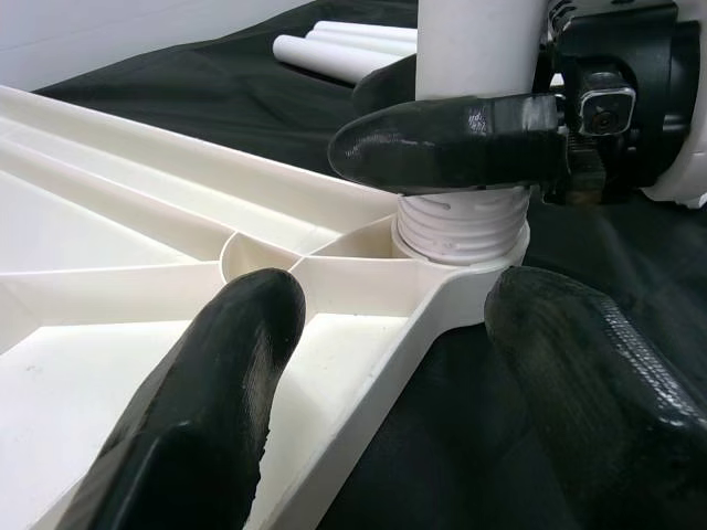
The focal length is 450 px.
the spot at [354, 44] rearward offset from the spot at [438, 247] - 24.6 centimeters.
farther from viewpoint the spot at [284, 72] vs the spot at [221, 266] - The spot at [284, 72].
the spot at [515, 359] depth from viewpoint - 8.8 centimeters.
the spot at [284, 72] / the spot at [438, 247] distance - 31.9 centimeters.
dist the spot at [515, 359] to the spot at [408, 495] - 5.8 centimeters.
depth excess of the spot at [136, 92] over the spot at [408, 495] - 24.9 centimeters.
